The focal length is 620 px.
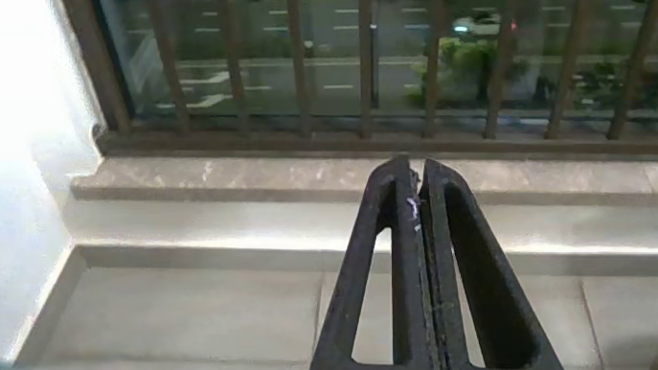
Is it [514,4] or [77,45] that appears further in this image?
[77,45]

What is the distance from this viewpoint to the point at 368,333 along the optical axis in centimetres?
123.9

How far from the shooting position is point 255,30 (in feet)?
3.807

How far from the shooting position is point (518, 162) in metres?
1.257

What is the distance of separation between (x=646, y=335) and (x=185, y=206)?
0.993 m

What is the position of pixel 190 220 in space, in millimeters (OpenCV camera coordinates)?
(-296, 75, 1358)

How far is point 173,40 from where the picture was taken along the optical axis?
1.198 meters

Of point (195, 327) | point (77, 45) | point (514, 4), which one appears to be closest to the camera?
point (514, 4)

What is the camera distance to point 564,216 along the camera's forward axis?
1.268 m

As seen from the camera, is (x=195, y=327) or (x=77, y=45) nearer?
(x=77, y=45)

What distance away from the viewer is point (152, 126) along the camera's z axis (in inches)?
52.09

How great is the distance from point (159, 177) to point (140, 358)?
0.368m

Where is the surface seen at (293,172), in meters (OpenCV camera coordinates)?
(-0.071, -0.028, 1.273)

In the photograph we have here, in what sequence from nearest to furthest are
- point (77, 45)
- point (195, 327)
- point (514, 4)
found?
1. point (514, 4)
2. point (77, 45)
3. point (195, 327)

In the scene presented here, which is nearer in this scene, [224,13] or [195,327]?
[224,13]

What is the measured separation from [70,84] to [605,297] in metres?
1.170

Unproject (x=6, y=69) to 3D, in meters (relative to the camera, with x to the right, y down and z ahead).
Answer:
(-0.569, -0.204, 1.138)

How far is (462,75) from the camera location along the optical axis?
1182 mm

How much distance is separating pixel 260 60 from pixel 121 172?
1.221ft

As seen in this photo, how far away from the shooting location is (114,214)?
1361 millimetres

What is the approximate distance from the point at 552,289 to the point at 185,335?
793 mm

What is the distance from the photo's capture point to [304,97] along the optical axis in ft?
3.990

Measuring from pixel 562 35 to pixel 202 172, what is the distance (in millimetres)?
735
